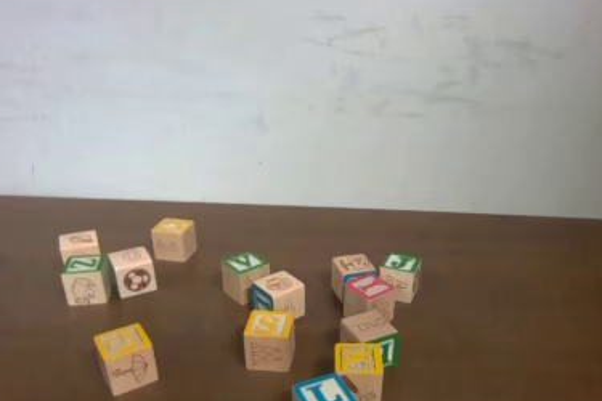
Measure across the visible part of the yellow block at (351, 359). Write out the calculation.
Physical span ≈ 2.9 cm
Endpoints: (336, 359), (381, 359)
Span in pixels = 381 − 336 = 45 px
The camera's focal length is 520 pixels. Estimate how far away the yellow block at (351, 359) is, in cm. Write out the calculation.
Distance = focal length × physical span ÷ span in pixels = 520 × 2.9 ÷ 45 = 33.5 cm
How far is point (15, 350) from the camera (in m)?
0.37
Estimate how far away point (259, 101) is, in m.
0.57
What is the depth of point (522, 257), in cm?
54.4
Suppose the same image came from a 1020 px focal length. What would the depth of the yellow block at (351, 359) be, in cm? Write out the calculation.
Distance = focal length × physical span ÷ span in pixels = 1020 × 2.9 ÷ 45 = 65.7 cm
